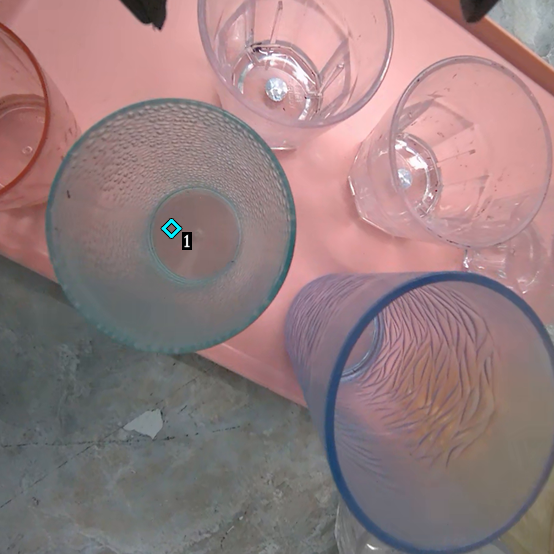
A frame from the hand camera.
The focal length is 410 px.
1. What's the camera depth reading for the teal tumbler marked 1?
The camera is 13.8 centimetres from the teal tumbler marked 1.
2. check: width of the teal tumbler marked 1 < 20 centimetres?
yes
